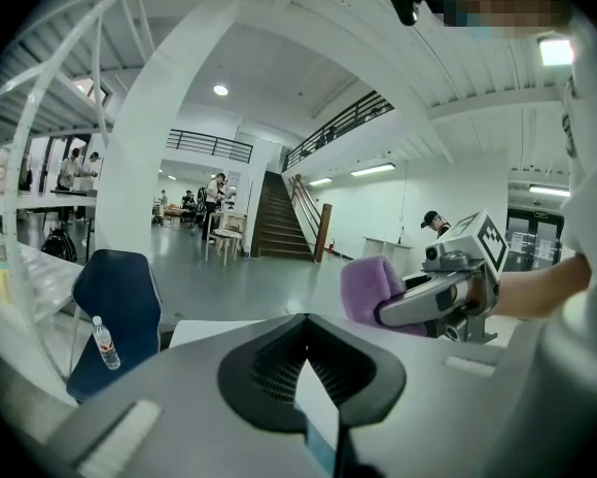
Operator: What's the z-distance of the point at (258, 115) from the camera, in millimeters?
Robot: around 4932 millimeters
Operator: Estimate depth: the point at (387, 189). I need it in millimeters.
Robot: around 3115 millimeters
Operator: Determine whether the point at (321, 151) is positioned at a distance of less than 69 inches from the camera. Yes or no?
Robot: no
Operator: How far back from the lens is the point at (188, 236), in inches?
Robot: around 123.1 inches
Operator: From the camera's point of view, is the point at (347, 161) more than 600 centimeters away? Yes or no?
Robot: no
